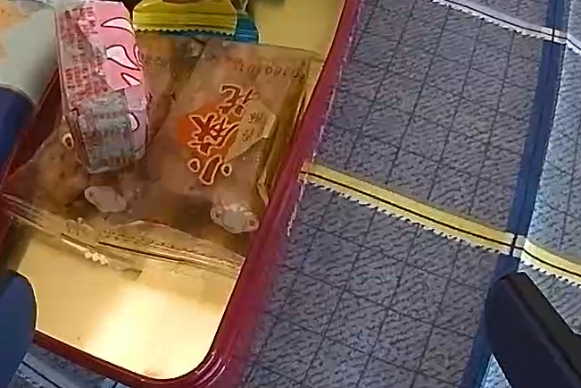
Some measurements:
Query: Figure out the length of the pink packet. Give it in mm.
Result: 56 millimeters
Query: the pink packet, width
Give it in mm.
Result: 25 millimeters
